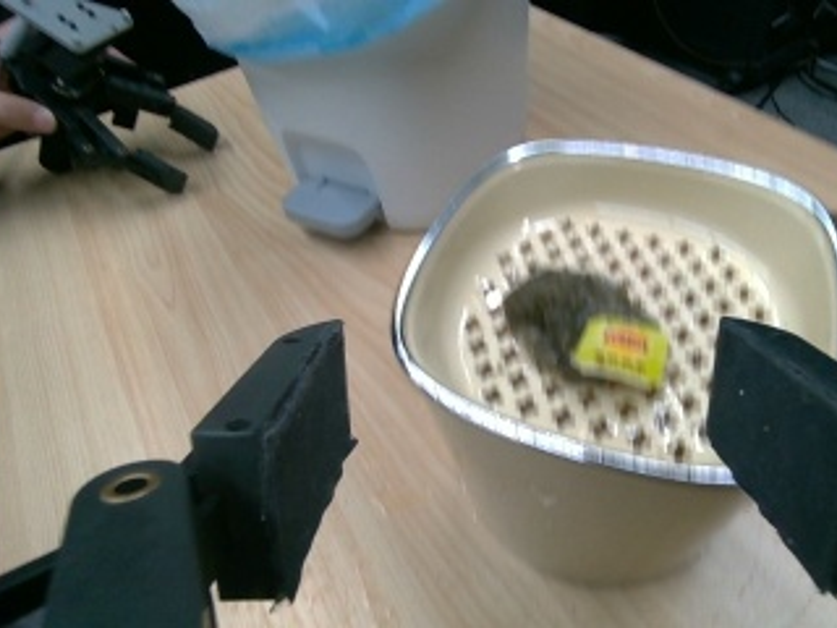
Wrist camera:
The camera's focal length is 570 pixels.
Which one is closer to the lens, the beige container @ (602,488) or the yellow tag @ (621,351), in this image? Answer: beige container
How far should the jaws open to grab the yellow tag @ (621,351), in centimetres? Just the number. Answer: 2.9
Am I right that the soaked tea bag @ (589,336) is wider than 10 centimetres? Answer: No
